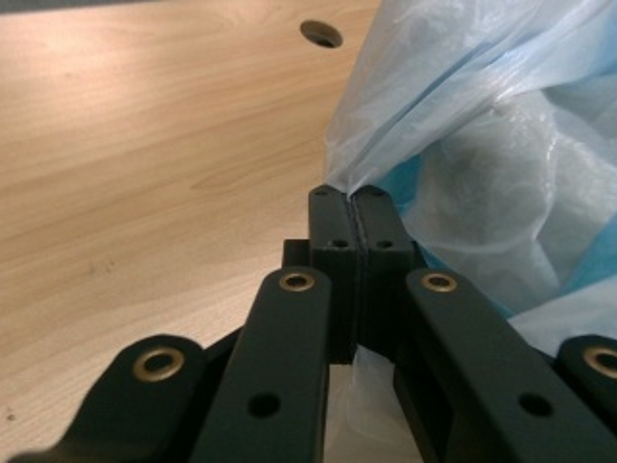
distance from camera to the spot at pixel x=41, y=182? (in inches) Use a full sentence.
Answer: The spot at pixel x=41, y=182 is at a depth of 10.3 in.
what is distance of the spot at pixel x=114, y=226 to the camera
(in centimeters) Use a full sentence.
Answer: In camera coordinates, the spot at pixel x=114, y=226 has a depth of 25.9 cm.
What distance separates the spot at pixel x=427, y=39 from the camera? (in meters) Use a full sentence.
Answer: The distance between the lens and the spot at pixel x=427, y=39 is 0.126 m.
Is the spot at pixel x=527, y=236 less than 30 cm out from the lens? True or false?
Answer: true
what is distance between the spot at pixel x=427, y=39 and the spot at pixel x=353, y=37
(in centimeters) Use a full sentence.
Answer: The actual distance between the spot at pixel x=427, y=39 and the spot at pixel x=353, y=37 is close to 37.4 cm.
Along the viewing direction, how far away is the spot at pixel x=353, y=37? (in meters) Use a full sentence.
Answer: The spot at pixel x=353, y=37 is at a depth of 0.465 m.
